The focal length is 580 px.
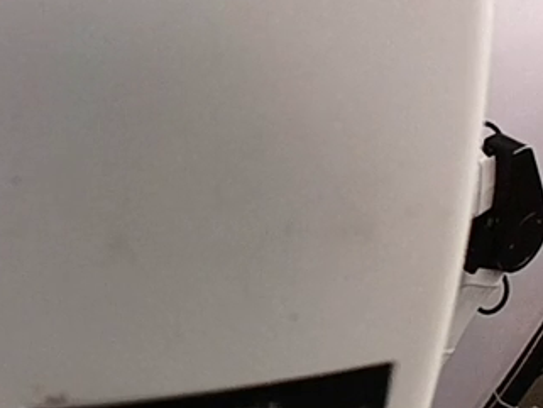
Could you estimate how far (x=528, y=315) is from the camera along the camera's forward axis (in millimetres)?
763

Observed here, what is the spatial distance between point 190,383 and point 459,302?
1.500 feet

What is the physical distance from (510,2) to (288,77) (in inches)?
29.44

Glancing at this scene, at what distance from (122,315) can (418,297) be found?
0.092 ft

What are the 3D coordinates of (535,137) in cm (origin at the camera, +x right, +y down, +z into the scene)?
(35.1, -8.4, 71.5)

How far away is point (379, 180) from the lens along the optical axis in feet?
0.164

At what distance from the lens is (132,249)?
0.151 feet

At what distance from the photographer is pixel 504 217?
426 millimetres

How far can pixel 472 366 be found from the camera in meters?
0.781

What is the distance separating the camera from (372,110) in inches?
1.88

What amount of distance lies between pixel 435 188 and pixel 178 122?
24 mm

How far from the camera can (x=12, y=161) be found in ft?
0.136

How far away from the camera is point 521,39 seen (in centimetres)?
68.9

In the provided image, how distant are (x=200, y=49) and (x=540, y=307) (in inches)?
32.75

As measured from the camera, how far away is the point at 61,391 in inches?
1.92

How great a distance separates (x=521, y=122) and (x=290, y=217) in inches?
29.40

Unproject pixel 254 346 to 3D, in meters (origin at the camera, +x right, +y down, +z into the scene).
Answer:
(-0.001, 0.013, 0.052)

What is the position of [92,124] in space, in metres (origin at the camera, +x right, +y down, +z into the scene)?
(-0.013, -0.006, 0.042)
